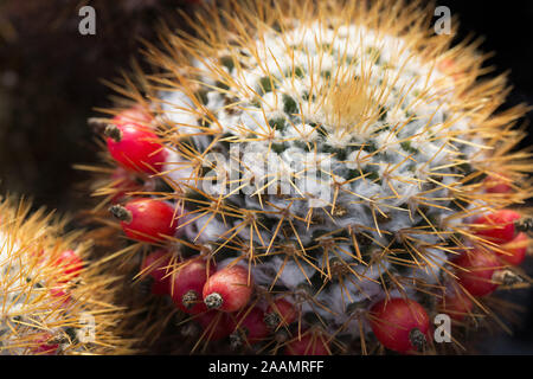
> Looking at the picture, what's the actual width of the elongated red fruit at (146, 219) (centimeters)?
Somewhere near 0.8 cm.
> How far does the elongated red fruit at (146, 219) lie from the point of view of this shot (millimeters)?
I'd say 149 mm.
